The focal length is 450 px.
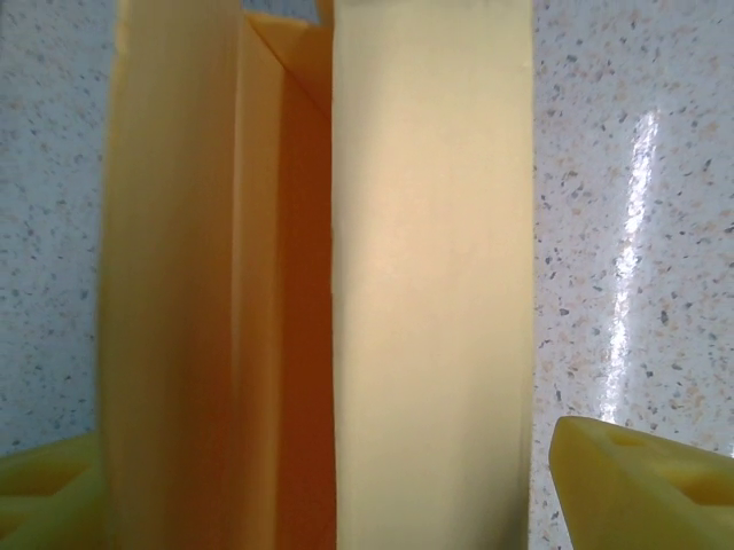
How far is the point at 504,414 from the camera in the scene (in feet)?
0.259

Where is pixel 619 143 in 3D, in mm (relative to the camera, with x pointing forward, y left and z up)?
(177, -101, 52)

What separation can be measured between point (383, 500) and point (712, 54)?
0.207 m

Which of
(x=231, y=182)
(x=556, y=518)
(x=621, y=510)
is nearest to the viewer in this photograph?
(x=621, y=510)

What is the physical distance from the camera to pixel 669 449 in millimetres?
73

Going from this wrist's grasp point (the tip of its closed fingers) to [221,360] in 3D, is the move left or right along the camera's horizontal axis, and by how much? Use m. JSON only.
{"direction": "left", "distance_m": 0.029}

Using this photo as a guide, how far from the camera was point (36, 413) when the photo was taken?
20.3 cm

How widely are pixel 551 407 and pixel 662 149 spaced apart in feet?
0.365

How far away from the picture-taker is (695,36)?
6.89 inches

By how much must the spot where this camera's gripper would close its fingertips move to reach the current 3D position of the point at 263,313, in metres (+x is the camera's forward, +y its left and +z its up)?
(0.009, 0.025, 0.025)

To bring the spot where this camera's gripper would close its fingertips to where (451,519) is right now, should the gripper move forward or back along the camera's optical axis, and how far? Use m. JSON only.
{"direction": "back", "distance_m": 0.017}

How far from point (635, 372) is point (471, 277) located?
133 millimetres

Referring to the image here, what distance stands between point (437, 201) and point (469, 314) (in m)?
0.021

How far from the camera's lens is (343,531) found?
0.074 metres

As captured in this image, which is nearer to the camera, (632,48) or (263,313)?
(263,313)

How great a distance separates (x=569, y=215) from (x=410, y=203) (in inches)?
4.93

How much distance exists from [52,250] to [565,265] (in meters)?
0.228

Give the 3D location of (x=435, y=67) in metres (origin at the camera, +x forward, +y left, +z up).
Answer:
(0.079, -0.012, 0.037)

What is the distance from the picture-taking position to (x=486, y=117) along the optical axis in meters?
0.080

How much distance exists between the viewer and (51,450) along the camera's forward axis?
73mm

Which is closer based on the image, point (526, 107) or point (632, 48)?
point (526, 107)

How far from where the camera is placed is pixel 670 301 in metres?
0.173

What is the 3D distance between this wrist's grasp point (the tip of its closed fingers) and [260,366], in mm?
30

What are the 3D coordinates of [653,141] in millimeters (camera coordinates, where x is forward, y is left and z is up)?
(176, -114, 53)

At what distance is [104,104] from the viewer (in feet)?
0.672

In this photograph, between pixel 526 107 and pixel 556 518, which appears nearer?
pixel 526 107

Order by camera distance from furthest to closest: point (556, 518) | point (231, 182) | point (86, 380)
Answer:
point (86, 380) → point (556, 518) → point (231, 182)
